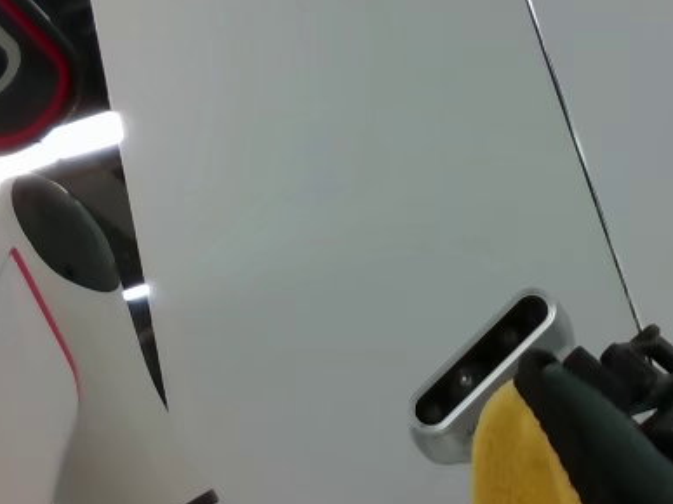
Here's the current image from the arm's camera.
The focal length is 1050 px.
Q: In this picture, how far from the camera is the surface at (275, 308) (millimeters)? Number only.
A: 895
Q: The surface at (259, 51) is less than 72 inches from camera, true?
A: yes
